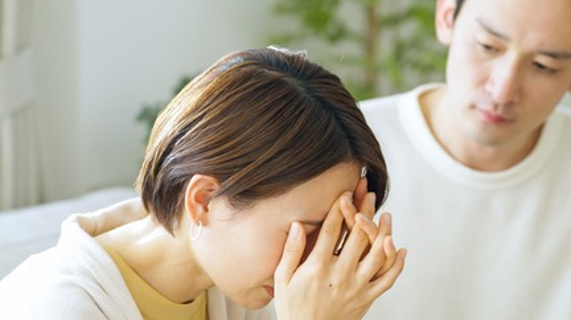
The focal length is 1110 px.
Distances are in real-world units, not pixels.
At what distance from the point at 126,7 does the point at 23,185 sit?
1.86 feet

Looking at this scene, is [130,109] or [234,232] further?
[130,109]

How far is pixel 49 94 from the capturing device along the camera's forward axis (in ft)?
8.66

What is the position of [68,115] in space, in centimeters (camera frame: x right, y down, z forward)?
(-53, -11, 268)

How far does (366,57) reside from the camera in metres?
3.39

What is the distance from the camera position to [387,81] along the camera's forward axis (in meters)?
3.68

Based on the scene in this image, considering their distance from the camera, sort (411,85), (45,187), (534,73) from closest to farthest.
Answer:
1. (534,73)
2. (45,187)
3. (411,85)

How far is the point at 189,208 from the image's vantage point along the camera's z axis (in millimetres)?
1275

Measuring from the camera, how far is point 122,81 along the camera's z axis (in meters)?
2.80

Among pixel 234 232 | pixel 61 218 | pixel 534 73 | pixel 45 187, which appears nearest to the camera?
pixel 234 232

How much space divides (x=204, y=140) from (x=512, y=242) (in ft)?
2.57

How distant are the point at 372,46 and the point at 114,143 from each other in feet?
3.08

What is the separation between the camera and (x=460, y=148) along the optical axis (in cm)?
188

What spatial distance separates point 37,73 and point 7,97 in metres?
0.26

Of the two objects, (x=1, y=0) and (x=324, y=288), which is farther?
(x=1, y=0)

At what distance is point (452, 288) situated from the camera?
185cm

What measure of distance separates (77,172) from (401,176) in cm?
110

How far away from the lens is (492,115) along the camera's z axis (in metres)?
1.75

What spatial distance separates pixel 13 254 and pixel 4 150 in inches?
19.2

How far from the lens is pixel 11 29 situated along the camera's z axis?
2.35 m

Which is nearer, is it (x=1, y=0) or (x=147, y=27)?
(x=1, y=0)

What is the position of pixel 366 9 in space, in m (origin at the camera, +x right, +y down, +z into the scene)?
(0.25, -0.46, 3.45)

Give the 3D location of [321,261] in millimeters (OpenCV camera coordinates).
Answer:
(42, 118, 1285)
